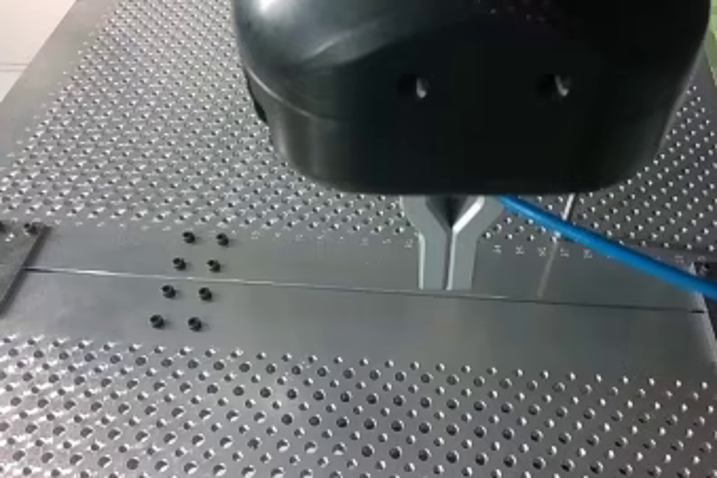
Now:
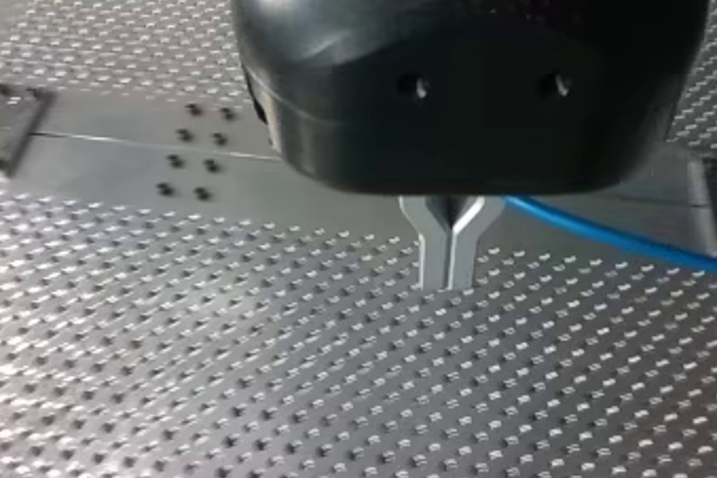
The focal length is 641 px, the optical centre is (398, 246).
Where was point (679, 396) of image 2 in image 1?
out of view
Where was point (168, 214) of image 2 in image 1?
[160, 348]
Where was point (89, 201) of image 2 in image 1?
[81, 339]
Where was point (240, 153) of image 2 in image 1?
[234, 279]
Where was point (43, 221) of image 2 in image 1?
[33, 361]
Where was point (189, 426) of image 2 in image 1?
out of view
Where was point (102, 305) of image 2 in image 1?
[89, 451]
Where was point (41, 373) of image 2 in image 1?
out of view
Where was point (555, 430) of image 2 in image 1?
out of view
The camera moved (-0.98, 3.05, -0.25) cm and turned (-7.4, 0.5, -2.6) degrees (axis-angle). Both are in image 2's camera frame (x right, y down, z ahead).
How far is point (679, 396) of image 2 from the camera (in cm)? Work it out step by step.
Same point in image 1: out of view, so can't triangulate
Estimated depth ~ 45.0 cm
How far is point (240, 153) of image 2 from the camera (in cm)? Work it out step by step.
Same point in image 1: (234, 279)
Lens distortion: small
Without the rotation = (234, 279) rotated by (7.4, -0.5, 2.6) degrees = (228, 188)
Parallax in y = 188 - 153 = 35 px
Pixels from centre = 188 - 246 = -58 px
Depth = (focal length * move down - pixels from centre * move ahead) / parallax = (641 * 3.05 - (-58) * (-0.25)) / 35 = (1955.05 - 14.5) / 35 = 1940.55 / 35 = 55.4 cm
